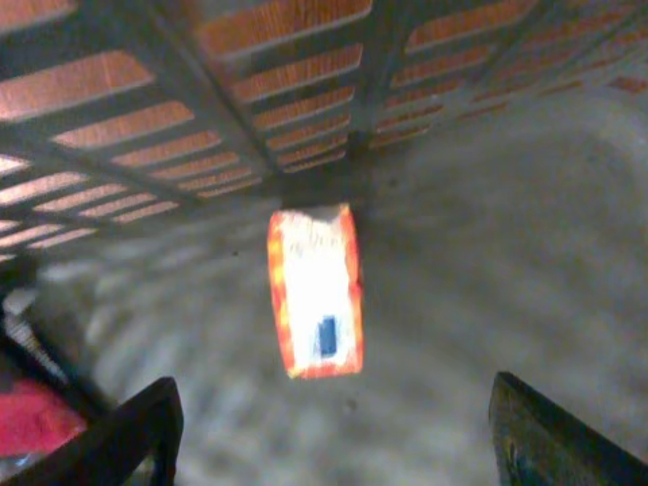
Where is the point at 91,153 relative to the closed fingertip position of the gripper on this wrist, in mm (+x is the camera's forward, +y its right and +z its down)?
(3, -54, -54)

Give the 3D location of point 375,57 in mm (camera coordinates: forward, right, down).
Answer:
(91, 11, -39)

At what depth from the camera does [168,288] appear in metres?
0.21

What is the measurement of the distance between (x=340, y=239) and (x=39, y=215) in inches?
3.69

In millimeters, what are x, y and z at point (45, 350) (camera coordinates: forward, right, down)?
(209, -131, 51)

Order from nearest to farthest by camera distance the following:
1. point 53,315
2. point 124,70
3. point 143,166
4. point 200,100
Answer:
point 124,70 → point 200,100 → point 143,166 → point 53,315

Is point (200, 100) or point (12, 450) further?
point (12, 450)

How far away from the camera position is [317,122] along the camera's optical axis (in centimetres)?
12.7

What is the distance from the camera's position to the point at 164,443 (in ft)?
0.29

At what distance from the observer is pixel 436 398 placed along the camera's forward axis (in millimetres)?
212

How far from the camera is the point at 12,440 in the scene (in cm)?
18.3

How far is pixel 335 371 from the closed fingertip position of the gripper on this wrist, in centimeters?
4.1

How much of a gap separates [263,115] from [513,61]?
0.07 m

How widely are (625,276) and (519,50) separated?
5.83 inches

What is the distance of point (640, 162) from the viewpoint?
19.6 cm

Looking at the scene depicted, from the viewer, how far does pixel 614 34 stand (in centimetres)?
12.0

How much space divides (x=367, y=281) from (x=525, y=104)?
105 mm

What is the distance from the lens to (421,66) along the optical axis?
0.342 feet

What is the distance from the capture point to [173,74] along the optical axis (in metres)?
0.07

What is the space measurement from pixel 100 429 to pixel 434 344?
0.546 ft

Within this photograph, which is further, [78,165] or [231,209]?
[231,209]

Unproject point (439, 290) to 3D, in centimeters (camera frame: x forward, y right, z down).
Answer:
(20.8, 5.5, 2.3)

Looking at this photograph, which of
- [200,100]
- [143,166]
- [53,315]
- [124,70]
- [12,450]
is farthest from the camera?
[53,315]

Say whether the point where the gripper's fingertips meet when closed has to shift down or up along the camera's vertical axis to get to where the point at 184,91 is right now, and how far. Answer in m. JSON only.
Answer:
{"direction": "up", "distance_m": 0.061}

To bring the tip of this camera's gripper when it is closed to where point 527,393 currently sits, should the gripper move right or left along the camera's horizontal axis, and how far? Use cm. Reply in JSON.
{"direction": "right", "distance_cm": 3.5}

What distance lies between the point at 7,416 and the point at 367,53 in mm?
202

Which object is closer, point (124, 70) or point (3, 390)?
point (124, 70)
